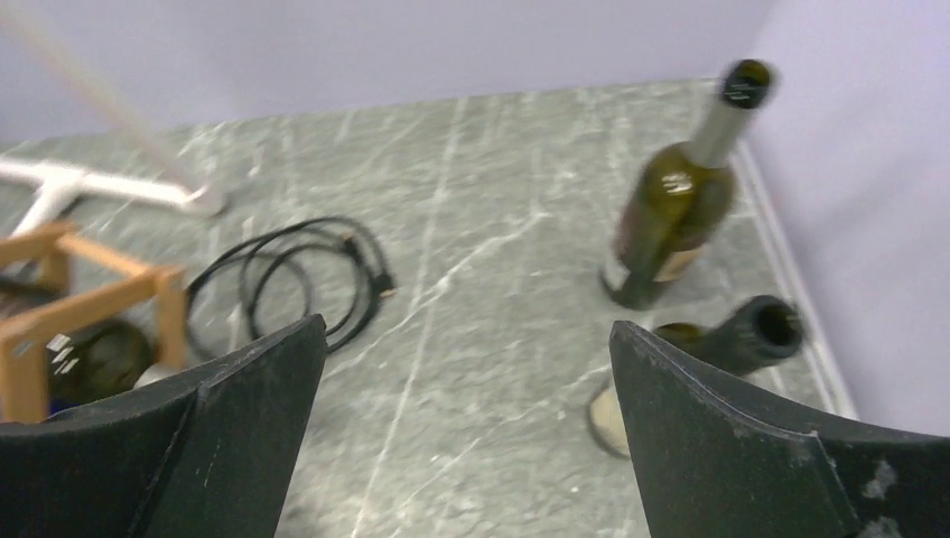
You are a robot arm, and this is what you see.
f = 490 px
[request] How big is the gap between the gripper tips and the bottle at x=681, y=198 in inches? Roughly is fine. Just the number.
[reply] 10
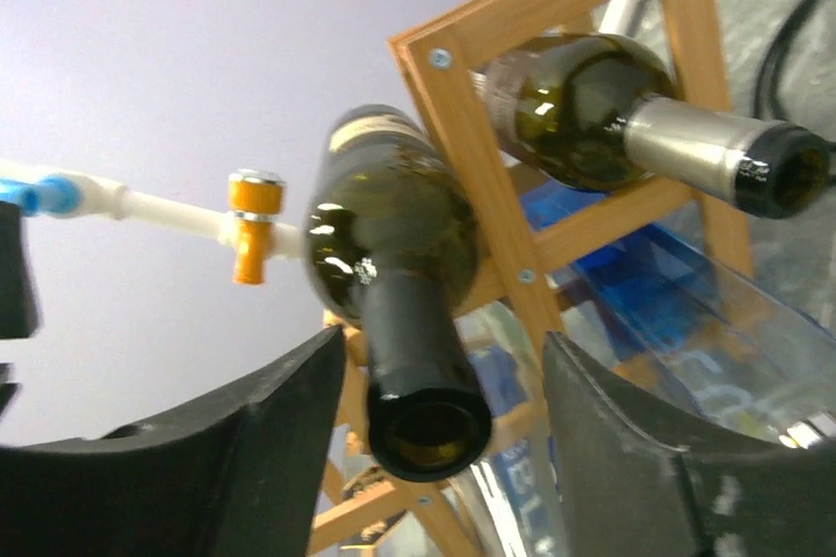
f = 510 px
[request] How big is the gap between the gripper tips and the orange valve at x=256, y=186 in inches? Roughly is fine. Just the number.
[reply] 11
